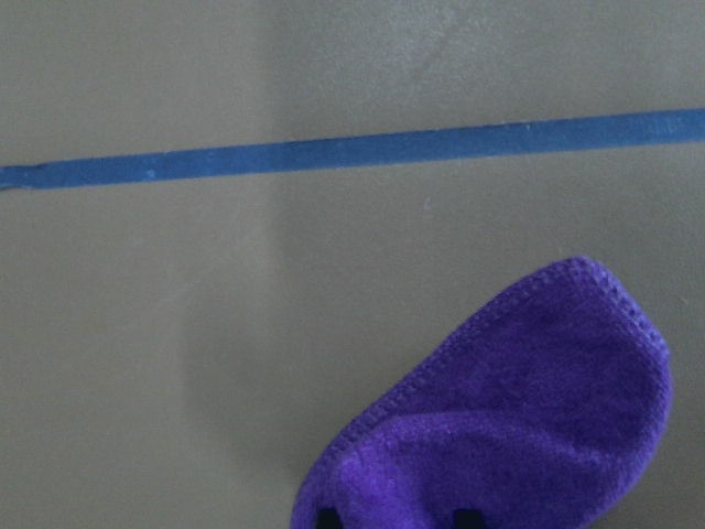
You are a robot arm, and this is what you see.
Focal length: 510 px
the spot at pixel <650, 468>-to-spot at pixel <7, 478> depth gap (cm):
3
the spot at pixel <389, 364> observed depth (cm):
16
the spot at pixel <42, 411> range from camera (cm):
18
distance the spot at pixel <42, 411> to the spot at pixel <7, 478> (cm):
3
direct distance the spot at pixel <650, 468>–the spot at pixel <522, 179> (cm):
10
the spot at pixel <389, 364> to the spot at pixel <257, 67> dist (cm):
11
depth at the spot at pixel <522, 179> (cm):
16
